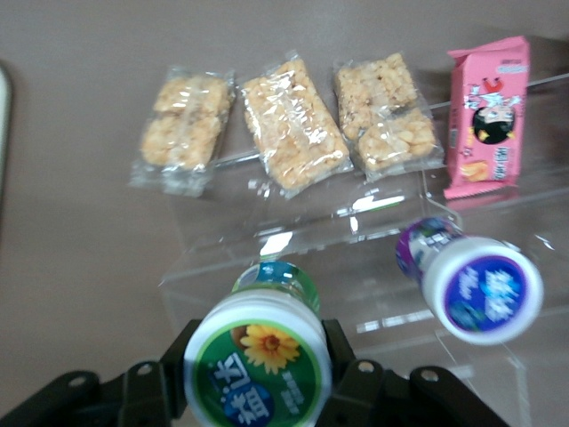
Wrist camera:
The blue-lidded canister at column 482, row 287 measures 5 centimeters across.
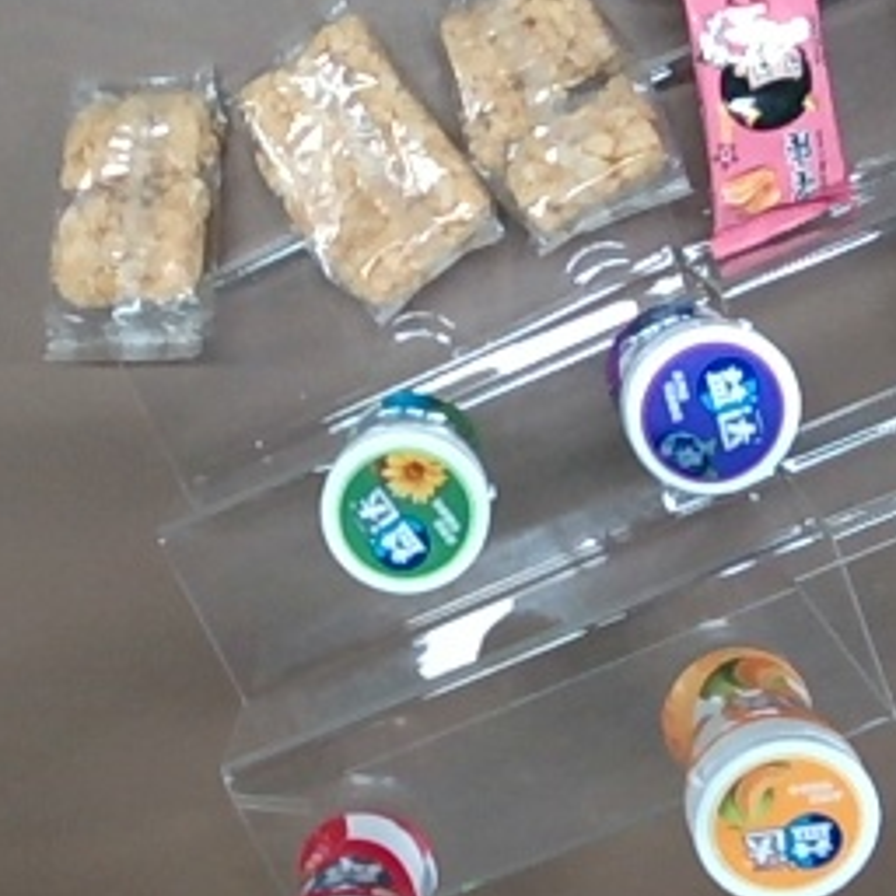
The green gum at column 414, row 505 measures 6 centimeters across.
